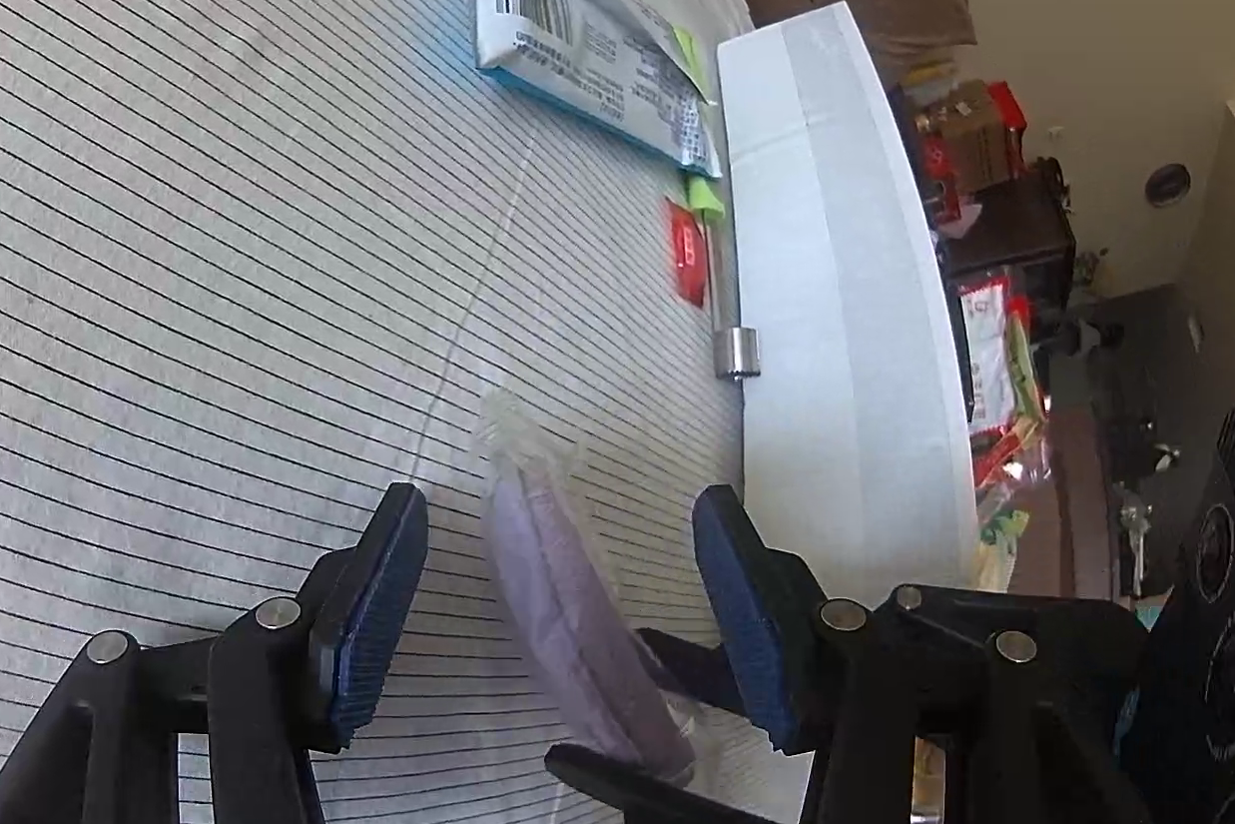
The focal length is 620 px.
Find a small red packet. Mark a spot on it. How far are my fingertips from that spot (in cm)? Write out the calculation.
Where the fingertips would meet: pixel (562, 493), depth ≈ 13.1 cm
Small red packet: pixel (689, 248), depth ≈ 26.3 cm
Ahead = object depth − fingertip depth = 26.3 − 13.1 = 13.2 cm
Right of the fingertips ≈ 5.5 cm
Down from the fingertips ≈ -7.2 cm
Distance = √(ahead² + right² + down²) = √(13.2² + 5.5² + (-7.2)²) = 16.0 cm
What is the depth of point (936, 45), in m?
1.425
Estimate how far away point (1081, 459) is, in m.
1.617
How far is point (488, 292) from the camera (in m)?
0.157
